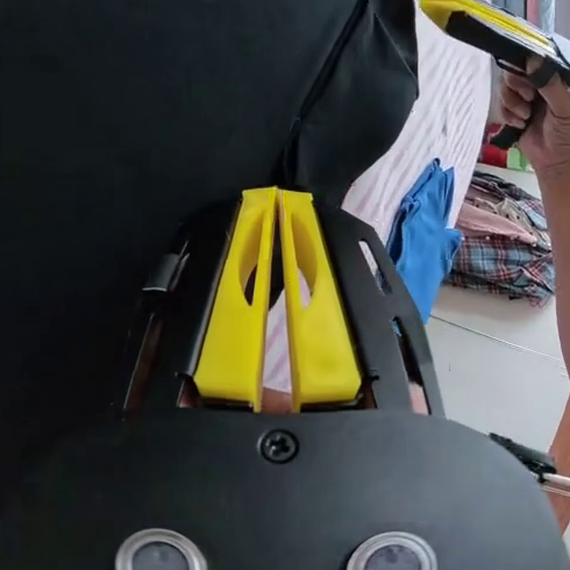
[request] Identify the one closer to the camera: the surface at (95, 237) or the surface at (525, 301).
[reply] the surface at (95, 237)
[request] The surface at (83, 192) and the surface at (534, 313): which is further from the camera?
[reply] the surface at (534, 313)
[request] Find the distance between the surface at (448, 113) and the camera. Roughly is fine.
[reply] 49 centimetres
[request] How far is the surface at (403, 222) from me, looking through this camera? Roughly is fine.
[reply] 41 centimetres
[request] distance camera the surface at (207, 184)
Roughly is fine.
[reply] 17 centimetres
